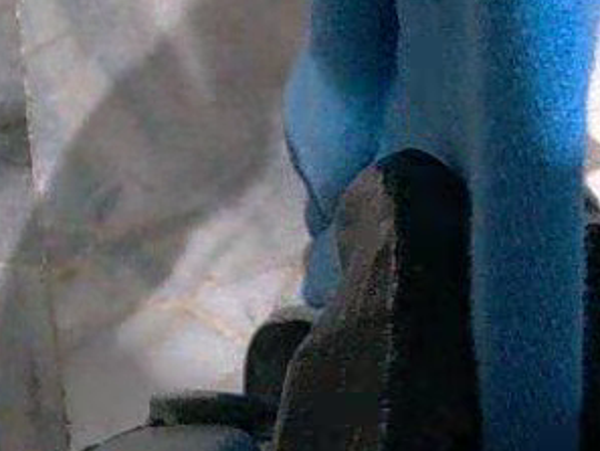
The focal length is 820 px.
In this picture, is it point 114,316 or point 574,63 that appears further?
point 114,316

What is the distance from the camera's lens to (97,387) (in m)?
0.669

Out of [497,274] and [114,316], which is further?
[114,316]

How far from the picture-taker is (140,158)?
66.3cm

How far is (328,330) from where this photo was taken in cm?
7.0

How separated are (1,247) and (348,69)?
60.4 cm

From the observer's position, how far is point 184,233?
660 mm

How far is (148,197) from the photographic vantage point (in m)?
0.663

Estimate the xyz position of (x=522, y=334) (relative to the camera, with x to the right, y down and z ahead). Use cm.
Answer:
(1.6, 0.8, 5.9)

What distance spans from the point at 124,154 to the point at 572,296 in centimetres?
62.8

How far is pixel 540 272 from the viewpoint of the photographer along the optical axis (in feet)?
0.196

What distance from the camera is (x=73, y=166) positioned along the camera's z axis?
2.195ft

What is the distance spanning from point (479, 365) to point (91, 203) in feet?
2.077

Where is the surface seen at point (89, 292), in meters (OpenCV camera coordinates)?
(-0.162, 0.051, 0.669)

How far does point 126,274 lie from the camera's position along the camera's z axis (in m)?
0.666

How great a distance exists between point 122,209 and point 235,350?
14.2cm

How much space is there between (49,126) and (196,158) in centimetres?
11.8

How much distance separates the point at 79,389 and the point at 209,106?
0.795ft

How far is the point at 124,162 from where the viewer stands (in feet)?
2.181

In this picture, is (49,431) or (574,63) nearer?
(574,63)

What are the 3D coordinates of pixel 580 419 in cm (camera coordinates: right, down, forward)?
(2.1, 1.5, 5.9)
